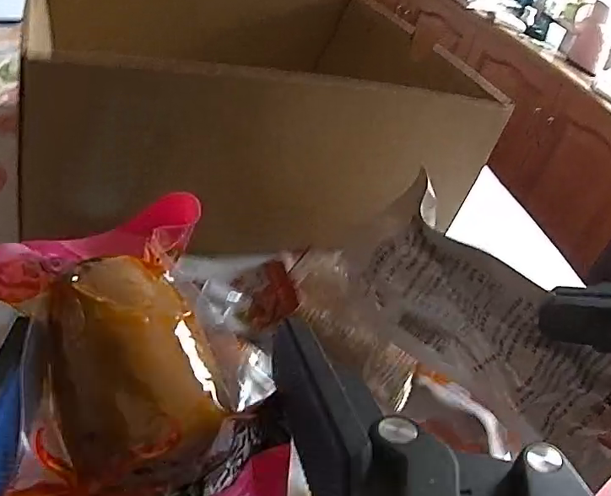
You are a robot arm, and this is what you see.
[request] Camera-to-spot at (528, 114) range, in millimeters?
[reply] 1483 millimeters
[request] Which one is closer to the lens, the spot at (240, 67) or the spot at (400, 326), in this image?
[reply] the spot at (400, 326)
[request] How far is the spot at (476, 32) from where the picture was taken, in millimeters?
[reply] 1609 millimeters
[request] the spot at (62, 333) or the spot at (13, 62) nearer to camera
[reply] the spot at (62, 333)
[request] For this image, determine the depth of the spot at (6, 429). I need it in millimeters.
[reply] 78 millimeters
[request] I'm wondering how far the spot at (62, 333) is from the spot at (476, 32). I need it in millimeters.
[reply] 1803 millimeters
